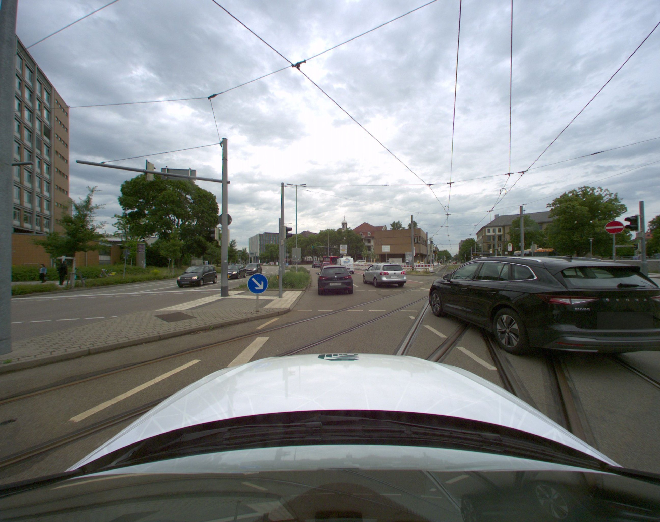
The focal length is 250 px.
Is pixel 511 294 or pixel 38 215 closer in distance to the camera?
pixel 511 294

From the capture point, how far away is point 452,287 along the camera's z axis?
5900mm

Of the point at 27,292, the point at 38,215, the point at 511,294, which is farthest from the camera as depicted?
the point at 38,215

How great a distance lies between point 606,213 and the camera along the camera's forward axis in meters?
62.6

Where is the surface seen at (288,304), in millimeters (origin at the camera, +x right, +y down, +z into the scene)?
(-1768, 1697, 9475)

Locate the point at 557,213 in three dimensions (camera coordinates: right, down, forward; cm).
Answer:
(6205, -1248, 6873)

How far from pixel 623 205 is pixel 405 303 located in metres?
87.9

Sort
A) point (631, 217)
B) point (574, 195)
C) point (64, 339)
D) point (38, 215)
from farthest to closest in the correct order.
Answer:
point (574, 195), point (38, 215), point (631, 217), point (64, 339)

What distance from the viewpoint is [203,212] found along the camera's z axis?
155ft

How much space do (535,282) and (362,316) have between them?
4.17m

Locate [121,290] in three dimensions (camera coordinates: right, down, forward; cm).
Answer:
(-1449, 210, 1681)

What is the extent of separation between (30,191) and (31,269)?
33.7 metres

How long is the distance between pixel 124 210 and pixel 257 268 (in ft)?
113

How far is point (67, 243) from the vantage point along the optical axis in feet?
55.5

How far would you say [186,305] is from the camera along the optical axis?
30.3 feet

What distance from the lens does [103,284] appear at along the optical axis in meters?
19.6

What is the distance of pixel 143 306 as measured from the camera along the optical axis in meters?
9.47

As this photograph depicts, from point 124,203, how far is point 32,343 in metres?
55.4

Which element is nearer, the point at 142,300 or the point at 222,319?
the point at 222,319

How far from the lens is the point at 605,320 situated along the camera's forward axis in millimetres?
3109

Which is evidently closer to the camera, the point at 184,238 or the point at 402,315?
the point at 402,315

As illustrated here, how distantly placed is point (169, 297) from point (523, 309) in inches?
536

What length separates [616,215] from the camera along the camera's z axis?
64.2m
